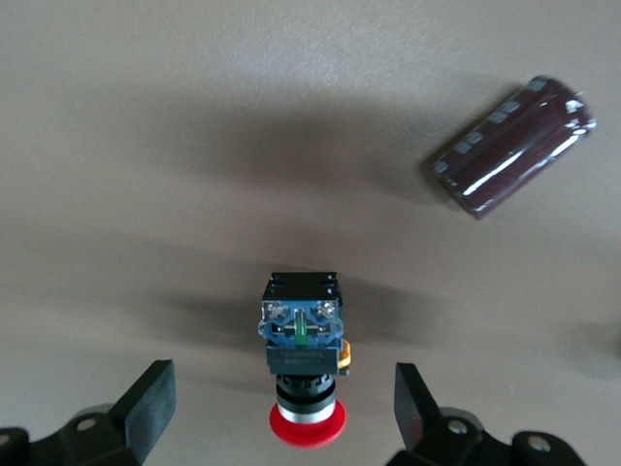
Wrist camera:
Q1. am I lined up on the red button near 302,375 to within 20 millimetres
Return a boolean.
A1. True

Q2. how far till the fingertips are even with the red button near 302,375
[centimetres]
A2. Roughly 1.0 centimetres.

